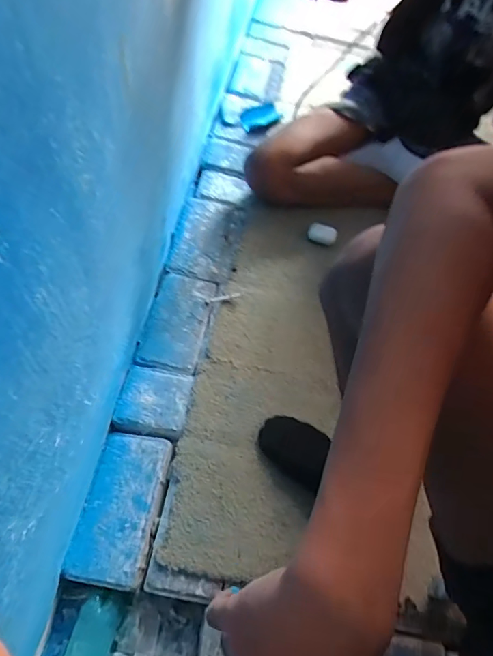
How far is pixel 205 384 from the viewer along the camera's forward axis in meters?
0.735

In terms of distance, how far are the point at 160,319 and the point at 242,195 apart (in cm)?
37.9

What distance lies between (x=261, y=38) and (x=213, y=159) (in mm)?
642

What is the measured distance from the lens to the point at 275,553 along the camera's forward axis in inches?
24.09

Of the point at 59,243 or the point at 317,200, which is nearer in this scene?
the point at 59,243

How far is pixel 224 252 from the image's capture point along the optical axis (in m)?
0.909

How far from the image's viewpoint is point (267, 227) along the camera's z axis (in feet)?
3.128

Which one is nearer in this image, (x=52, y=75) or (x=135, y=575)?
(x=52, y=75)

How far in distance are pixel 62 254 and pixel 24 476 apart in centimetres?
23.4

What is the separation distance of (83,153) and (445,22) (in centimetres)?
77.3

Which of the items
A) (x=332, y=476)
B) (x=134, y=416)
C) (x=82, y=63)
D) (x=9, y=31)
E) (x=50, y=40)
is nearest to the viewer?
(x=332, y=476)

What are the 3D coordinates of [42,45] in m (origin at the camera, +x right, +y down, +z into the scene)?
(-0.162, -0.224, 0.338)

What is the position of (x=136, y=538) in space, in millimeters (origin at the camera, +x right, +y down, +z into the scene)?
(-159, 306, 620)

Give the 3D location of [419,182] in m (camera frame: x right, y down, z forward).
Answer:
(0.109, -0.092, 0.268)

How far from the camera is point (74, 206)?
44.9 cm

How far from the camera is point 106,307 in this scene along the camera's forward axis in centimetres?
60.8

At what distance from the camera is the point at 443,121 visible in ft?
3.196

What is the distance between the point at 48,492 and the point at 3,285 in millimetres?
283

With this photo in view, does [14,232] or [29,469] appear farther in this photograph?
[29,469]

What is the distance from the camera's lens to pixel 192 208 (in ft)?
3.148

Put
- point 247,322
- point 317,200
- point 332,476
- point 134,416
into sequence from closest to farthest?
point 332,476 → point 134,416 → point 247,322 → point 317,200

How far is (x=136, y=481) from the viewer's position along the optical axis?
0.657 meters

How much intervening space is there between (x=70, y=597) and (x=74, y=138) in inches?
24.43
